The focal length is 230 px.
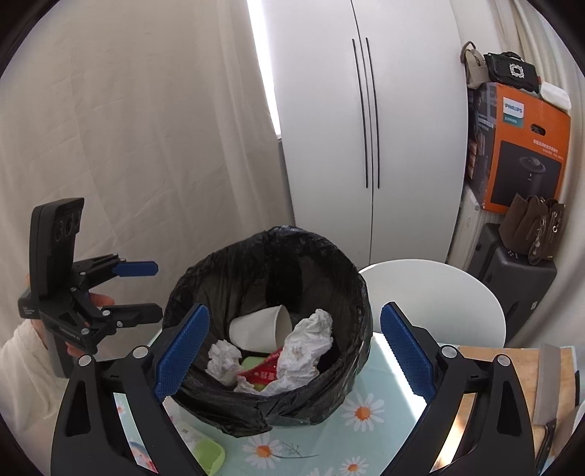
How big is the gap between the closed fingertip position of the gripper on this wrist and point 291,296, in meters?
0.258

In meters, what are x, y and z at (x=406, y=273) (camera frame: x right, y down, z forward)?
(0.227, 0.059, 0.404)

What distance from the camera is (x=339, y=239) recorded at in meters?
1.408

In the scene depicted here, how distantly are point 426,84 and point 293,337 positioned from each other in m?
1.098

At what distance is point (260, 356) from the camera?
1.068 ft

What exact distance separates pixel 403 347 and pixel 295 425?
0.572 feet

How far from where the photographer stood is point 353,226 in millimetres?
1307

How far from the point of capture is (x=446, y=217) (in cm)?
99.7

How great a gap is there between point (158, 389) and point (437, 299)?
0.465 m

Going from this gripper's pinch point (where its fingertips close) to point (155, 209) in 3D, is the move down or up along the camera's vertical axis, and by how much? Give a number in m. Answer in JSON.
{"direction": "up", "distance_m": 0.140}

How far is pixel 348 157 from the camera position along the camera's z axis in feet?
3.531

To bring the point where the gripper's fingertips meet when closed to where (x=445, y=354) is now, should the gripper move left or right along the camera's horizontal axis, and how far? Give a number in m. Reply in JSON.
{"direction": "right", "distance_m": 0.056}

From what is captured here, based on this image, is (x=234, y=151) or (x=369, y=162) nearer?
(x=234, y=151)

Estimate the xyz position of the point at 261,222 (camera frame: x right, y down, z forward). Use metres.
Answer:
(-0.152, -0.108, 1.128)

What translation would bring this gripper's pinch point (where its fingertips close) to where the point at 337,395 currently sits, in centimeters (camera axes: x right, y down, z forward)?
(4.0, 10.0, 3.7)

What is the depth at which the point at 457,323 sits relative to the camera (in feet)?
1.088

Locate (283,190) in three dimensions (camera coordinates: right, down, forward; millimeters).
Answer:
(-47, -312, 1308)

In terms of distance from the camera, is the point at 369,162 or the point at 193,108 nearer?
the point at 193,108

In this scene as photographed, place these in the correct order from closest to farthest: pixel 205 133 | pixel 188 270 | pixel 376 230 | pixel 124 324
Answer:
pixel 124 324 < pixel 188 270 < pixel 205 133 < pixel 376 230

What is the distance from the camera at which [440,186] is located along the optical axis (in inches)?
36.60

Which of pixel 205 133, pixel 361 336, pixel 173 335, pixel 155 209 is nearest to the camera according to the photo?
pixel 173 335

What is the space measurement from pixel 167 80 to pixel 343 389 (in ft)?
2.844

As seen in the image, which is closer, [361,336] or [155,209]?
[361,336]

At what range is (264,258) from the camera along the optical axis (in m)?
0.336

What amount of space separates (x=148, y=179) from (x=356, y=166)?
950mm

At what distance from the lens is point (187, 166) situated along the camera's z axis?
0.678 meters

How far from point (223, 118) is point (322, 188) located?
677 millimetres
